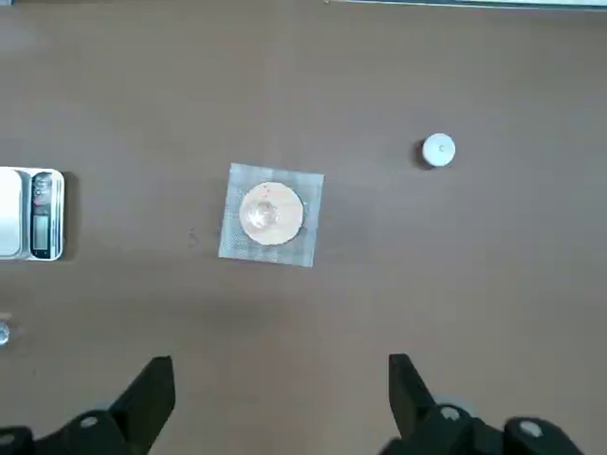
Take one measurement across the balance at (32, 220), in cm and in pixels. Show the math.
Actual span: about 14.7 cm
Opposite edges: (32, 168), (32, 260)
Apparent span = 260 - 168 = 92 px
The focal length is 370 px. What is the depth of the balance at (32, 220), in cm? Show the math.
Depth = focal length * actual span / apparent span = 370 * 14.7 / 92 = 59.1 cm
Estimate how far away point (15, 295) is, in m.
0.613
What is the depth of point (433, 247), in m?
0.614
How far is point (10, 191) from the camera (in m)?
0.569
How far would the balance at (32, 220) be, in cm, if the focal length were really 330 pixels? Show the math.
Depth = focal length * actual span / apparent span = 330 * 14.7 / 92 = 52.7 cm
